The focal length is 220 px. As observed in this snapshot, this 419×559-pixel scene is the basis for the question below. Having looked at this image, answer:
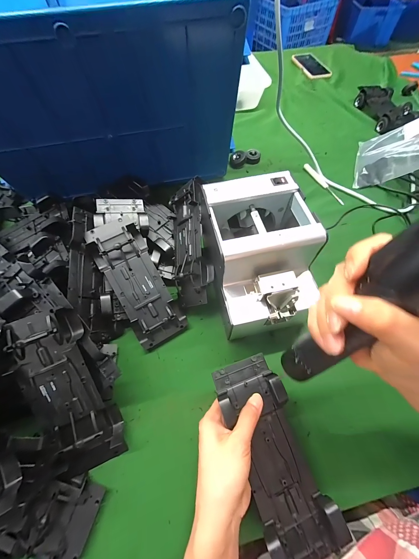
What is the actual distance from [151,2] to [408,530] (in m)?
0.603

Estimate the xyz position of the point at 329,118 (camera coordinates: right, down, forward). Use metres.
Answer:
(0.340, -0.453, 0.632)

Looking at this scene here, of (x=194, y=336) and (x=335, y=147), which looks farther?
(x=335, y=147)

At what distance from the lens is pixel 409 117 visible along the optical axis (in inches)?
22.12

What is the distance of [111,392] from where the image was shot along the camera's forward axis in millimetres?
309

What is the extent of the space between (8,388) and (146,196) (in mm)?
340

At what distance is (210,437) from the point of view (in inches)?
9.46

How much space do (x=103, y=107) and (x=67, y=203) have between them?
0.168m

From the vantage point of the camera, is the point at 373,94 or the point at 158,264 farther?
the point at 373,94

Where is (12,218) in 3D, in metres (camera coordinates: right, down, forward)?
(-0.363, -0.113, 0.413)

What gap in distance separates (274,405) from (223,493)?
0.102 metres

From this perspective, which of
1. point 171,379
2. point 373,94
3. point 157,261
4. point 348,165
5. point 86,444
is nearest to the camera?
point 86,444

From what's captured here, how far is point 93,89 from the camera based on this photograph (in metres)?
0.297

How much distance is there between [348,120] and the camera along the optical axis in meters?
0.618

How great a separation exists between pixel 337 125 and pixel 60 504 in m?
0.919

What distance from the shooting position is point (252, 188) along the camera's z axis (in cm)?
29.3

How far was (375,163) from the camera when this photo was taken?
0.468 meters

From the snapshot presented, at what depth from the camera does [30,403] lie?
24.5cm

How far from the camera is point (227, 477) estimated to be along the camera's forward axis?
21.4 centimetres

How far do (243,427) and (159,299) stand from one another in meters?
0.197

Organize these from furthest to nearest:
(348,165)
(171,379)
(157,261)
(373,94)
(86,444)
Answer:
(373,94) > (348,165) > (157,261) > (171,379) > (86,444)

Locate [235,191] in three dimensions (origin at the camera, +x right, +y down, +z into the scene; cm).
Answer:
(3.4, -11.4, 29.1)

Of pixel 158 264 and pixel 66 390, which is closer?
pixel 66 390
